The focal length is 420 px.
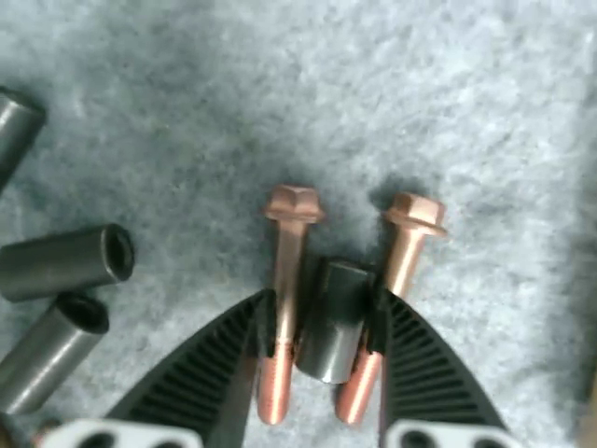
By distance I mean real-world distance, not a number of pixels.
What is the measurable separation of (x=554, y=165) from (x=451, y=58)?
44 millimetres

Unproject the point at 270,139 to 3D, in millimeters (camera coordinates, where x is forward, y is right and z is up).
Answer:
(124, -11, 25)

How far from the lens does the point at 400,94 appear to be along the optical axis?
12.3 centimetres

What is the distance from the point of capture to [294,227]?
11.3cm

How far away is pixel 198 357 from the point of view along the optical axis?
92 mm

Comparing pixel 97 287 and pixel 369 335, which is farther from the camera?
pixel 97 287

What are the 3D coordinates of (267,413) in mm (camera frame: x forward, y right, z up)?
(123, -12, -55)

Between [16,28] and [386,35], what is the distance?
10.8cm

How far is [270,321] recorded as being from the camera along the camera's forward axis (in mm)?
112

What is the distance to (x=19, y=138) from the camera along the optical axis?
0.380 ft

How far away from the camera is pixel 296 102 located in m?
0.123

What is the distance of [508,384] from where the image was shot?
0.130m

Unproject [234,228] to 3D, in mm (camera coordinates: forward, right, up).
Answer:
(127, -22, -1)

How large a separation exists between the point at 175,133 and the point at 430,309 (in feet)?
0.304

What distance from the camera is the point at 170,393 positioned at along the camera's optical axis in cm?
8.3

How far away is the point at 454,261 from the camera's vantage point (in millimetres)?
127

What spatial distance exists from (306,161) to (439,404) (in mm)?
73

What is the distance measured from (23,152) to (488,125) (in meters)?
0.134

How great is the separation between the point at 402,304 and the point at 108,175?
93 millimetres
